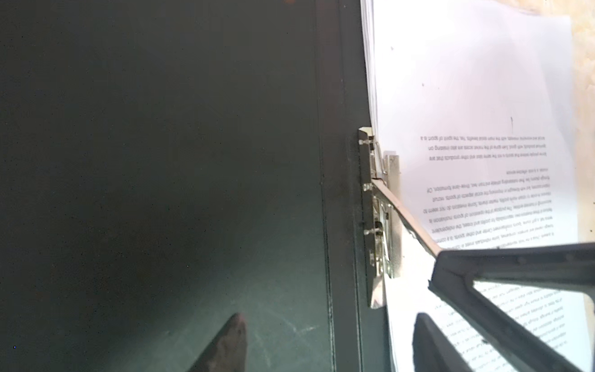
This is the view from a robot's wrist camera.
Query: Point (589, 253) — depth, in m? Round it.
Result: That's 0.10 metres.
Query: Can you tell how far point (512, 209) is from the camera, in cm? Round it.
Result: 23 centimetres.
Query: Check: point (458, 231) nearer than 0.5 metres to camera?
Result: Yes.
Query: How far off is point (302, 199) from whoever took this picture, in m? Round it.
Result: 0.16 metres, roughly.
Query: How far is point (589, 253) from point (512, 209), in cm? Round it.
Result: I'd say 14 centimetres.
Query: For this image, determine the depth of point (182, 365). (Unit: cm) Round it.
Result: About 14 centimetres.
